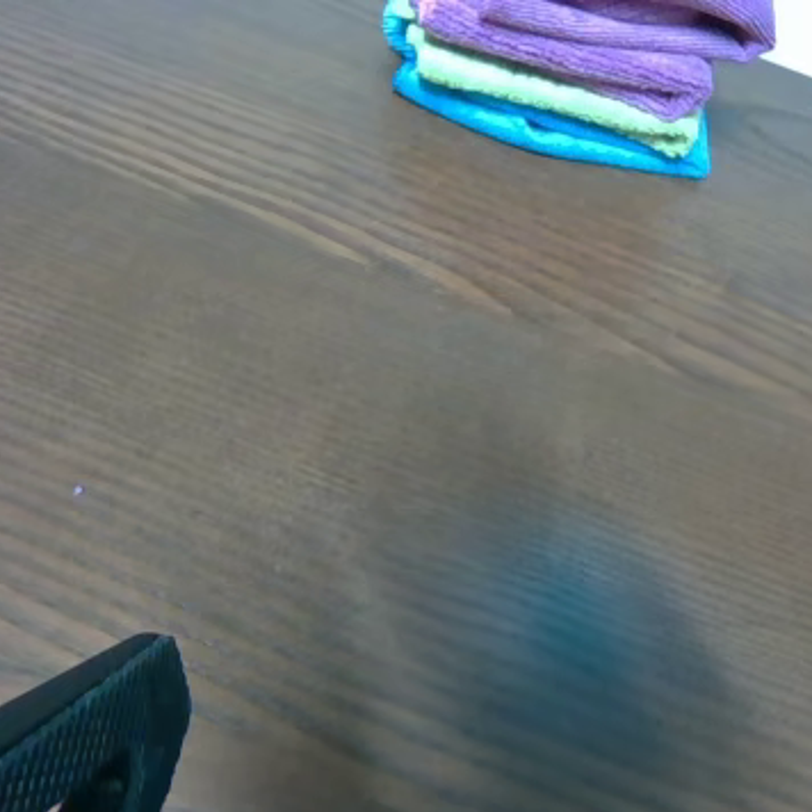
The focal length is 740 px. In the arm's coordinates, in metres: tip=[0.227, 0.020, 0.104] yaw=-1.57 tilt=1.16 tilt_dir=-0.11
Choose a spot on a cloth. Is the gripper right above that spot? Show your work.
Cloth: pixel (468, 71)
Going straight down, the gripper lands: below the picture
Error right in the picture ≈ -0.004 m
Error up in the picture ≈ 0.323 m
Picture right, in the arm's axes = (cos(yaw), sin(yaw)) = (cos(-1.57), sin(-1.57)) = (0.001, -1.000)
Picture up, in the arm's axes = (-sin(yaw), cos(yaw)) = (1.000, 0.001)
Move = error right * picture right + error up * picture up = -0.004 * (0.001, -1.000) + 0.323 * (1.000, 0.001) = (0.323, 0.004) m
Target = tip + move = (0.227, 0.020) + (0.323, 0.004) = (0.550, 0.024) m
Distance to move = sqrt(0.323^2 + 0.004^2) = 0.323 m
Lined up (within 0.02 m)? 0.323 >= 0.02, so no
